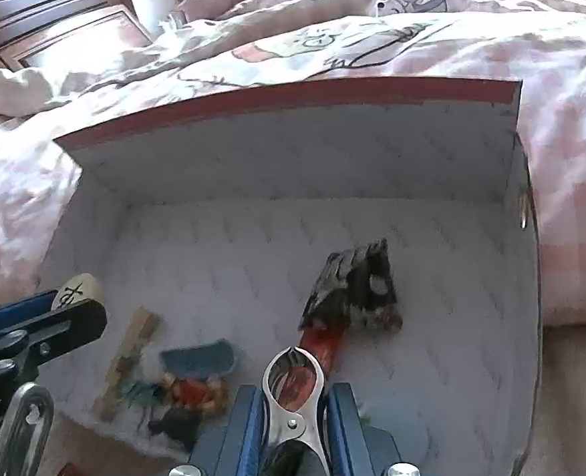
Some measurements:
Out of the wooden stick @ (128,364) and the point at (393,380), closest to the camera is the point at (393,380).
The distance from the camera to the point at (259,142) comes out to 22 cm.
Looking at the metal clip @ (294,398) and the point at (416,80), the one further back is the point at (416,80).
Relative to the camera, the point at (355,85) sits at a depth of 17 cm.
